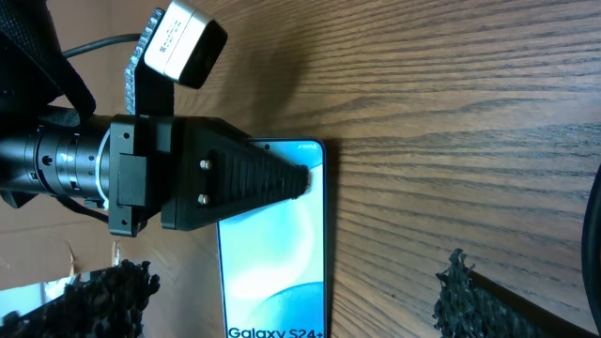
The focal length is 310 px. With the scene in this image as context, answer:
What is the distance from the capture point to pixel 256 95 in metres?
0.28

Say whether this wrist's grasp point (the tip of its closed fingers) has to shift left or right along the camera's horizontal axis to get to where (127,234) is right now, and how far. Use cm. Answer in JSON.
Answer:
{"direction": "left", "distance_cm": 9.0}

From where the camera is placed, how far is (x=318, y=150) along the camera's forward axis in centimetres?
19.9

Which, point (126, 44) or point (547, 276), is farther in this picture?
point (126, 44)

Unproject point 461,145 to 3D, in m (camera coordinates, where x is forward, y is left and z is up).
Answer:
(0.148, -0.080, 0.011)

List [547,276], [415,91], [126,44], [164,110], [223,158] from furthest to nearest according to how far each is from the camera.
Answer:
[126,44] > [164,110] > [223,158] > [415,91] > [547,276]

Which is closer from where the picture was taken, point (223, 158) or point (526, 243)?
point (526, 243)

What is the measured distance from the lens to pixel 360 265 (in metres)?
0.20

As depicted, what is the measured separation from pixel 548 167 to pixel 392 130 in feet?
0.24

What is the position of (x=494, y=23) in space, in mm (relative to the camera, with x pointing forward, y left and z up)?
(134, -87, 64)

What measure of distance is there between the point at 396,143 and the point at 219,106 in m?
0.23

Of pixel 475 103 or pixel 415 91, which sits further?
pixel 415 91

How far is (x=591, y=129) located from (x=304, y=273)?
0.17 metres

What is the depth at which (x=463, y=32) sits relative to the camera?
0.471 feet

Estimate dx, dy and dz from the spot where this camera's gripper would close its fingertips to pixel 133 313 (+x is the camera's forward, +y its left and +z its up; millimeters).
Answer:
(-9, 46, -7)

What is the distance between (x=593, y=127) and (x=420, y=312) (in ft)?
0.39

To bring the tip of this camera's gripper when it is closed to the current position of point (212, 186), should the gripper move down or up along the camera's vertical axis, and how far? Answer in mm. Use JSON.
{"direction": "up", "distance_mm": 23}

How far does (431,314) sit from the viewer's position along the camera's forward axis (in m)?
0.16

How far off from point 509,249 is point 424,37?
0.11m

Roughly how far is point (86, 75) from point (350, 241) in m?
0.82

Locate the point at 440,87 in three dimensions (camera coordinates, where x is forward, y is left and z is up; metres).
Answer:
(0.153, -0.072, 0.040)

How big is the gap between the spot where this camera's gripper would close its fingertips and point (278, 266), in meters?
0.12

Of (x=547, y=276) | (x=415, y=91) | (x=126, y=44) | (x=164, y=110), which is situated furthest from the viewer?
(x=126, y=44)

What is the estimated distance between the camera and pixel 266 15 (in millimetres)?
263

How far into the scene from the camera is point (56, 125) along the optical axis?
182mm

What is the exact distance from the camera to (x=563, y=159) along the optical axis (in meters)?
0.12

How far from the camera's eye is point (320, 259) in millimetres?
210
